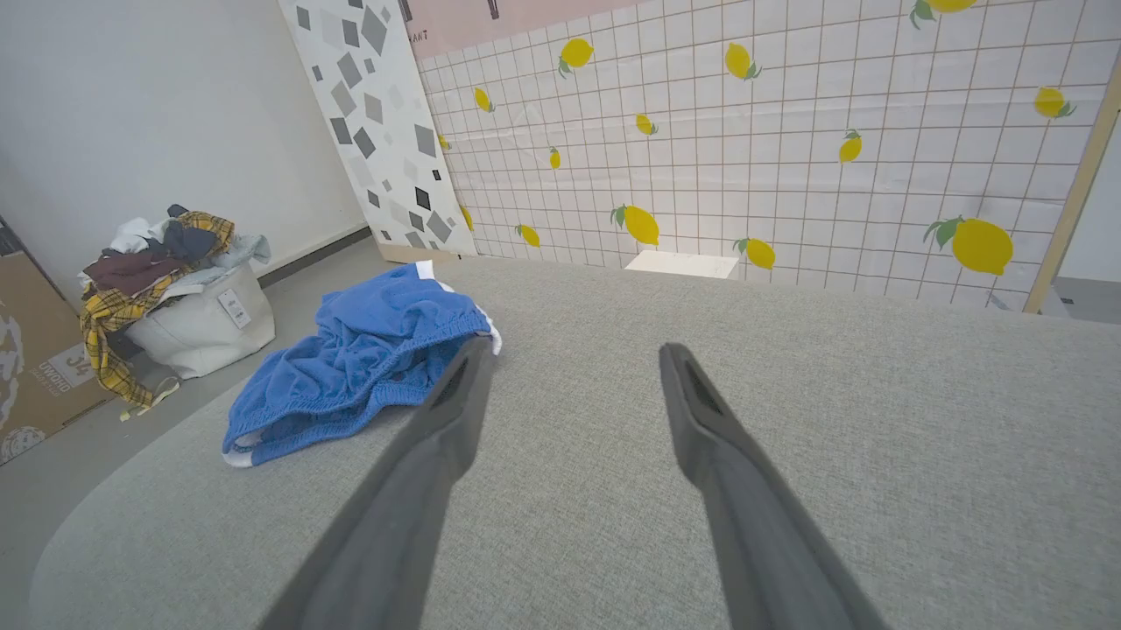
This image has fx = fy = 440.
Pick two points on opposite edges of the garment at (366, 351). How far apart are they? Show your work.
Actual size ≈ 19.2 cm
Edges: (228, 415), (473, 302)
Size in the image = √((473 − 228)² + (415 − 302)²) = 270 px
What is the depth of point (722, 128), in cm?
77.3
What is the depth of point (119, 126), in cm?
132.8
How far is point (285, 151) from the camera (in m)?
1.710
